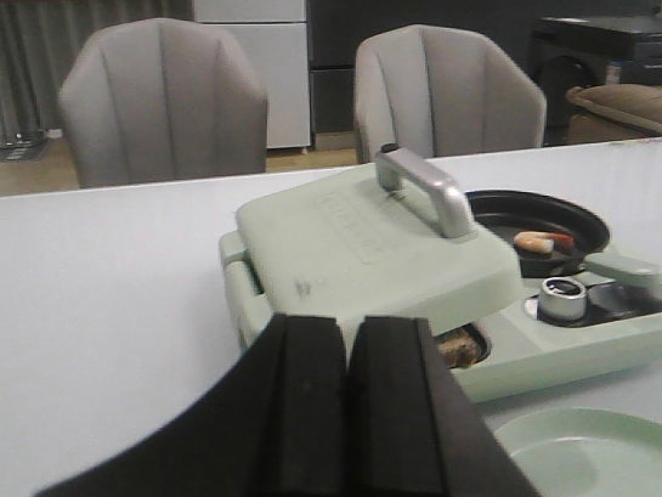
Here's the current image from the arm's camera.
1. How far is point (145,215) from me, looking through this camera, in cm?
Maybe 79.3 centimeters.
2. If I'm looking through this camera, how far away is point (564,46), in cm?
It's roughly 218.9 centimeters from the lens.
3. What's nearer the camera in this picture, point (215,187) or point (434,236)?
Should be point (434,236).
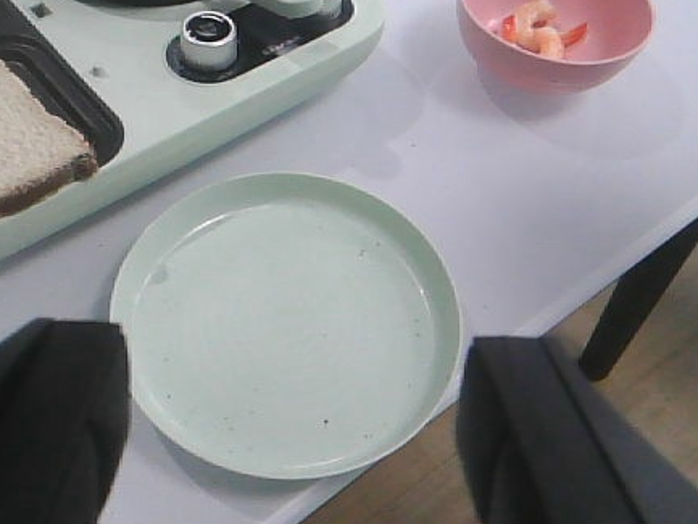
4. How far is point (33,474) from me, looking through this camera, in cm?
Maybe 8.2 centimeters.
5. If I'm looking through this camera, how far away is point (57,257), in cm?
It's roughly 44.3 centimeters from the lens.
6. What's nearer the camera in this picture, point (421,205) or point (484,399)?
Should be point (484,399).
